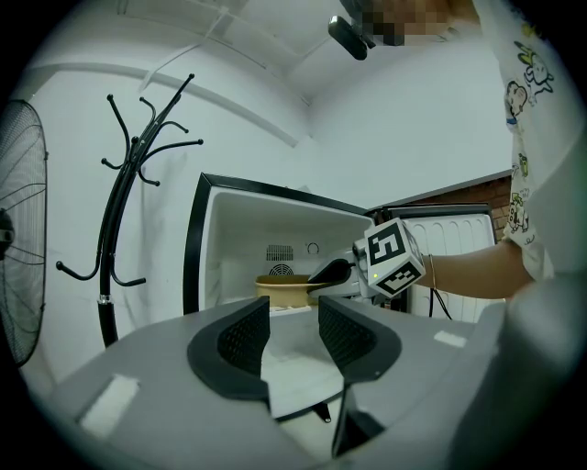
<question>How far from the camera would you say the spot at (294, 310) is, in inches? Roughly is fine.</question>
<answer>9</answer>
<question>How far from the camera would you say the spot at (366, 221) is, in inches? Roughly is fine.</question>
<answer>13</answer>
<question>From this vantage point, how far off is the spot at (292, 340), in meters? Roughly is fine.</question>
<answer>0.37</answer>
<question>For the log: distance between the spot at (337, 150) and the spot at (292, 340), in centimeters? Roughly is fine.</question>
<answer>114</answer>
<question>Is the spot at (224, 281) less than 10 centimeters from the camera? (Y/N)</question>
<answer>N</answer>
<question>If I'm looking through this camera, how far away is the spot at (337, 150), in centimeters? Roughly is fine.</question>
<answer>91</answer>
